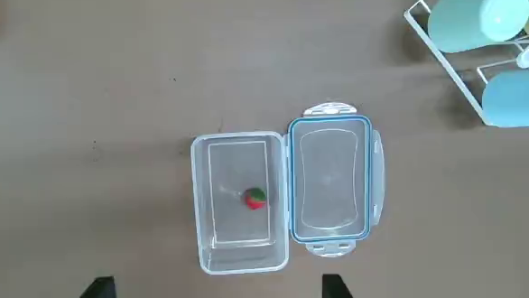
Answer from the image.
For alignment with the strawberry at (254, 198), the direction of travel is right.
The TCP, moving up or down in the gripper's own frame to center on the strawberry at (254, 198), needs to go 5.6 centimeters down.
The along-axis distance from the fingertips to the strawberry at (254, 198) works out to 38.2 centimeters.
